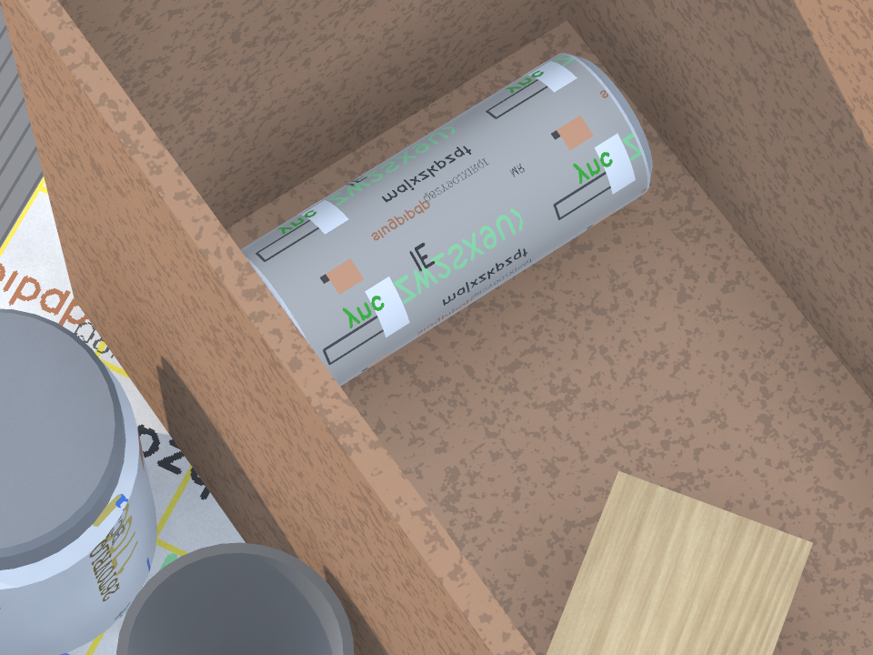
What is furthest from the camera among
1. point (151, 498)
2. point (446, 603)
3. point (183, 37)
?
point (151, 498)

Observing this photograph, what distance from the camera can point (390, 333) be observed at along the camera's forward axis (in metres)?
0.945

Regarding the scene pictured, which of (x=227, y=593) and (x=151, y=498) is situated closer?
(x=227, y=593)

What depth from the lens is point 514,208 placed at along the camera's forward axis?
948 mm

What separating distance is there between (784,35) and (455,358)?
17.0cm

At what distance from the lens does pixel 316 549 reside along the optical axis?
849 mm

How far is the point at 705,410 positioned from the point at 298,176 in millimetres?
154

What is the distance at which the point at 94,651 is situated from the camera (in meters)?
0.943

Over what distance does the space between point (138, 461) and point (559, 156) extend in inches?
6.66

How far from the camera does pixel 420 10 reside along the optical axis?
0.951 metres

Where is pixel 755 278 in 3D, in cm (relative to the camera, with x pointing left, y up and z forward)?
(-10.4, 1.6, 99.2)

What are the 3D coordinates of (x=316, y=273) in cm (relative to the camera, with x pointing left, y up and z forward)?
(3.7, 1.7, 93.3)

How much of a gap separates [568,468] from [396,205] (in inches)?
4.00

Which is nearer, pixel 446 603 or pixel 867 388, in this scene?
pixel 446 603

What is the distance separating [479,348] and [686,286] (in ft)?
0.233

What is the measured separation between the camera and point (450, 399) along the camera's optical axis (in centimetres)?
97.4

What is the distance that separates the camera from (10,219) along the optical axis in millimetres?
1748

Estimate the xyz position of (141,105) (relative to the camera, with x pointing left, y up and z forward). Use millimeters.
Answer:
(86, 65, 887)

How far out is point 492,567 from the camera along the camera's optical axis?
95.2 centimetres

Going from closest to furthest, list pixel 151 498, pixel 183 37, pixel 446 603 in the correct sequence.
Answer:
pixel 446 603, pixel 183 37, pixel 151 498

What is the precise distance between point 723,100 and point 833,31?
4.09 inches

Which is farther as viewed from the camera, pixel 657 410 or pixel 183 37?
pixel 657 410

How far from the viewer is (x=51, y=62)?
791 millimetres
